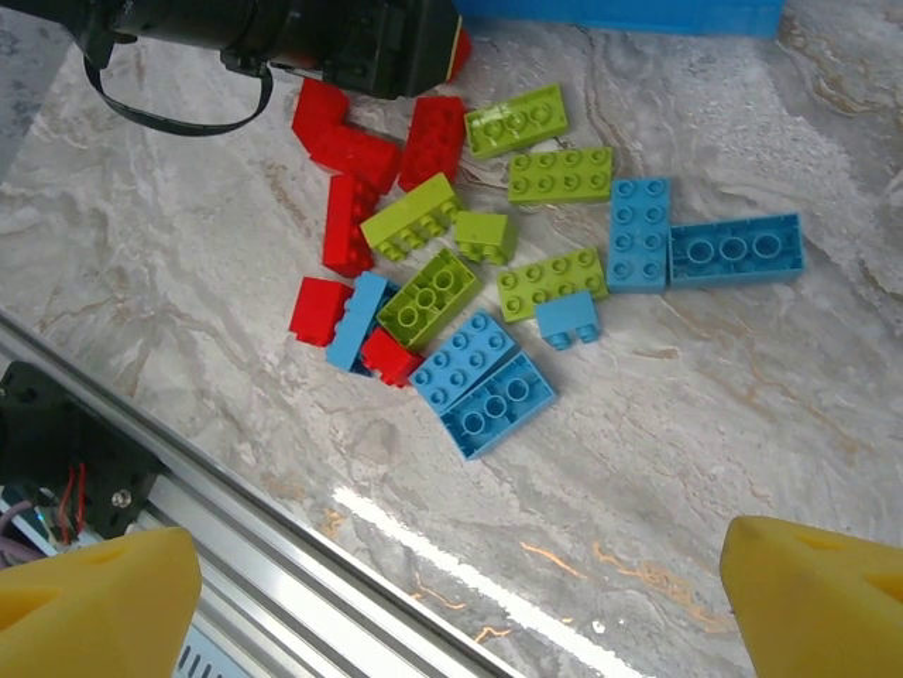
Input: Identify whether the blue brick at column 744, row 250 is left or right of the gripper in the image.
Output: Right.
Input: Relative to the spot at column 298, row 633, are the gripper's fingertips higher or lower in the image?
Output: Higher.
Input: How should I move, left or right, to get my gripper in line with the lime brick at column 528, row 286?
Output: Right.
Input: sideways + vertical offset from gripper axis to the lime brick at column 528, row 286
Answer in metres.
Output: 0.045 m right, 0.041 m down.
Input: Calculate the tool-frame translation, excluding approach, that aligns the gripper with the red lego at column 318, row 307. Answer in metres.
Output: 0.088 m left, 0.062 m down.
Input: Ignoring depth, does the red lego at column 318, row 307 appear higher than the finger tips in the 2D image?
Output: Yes.
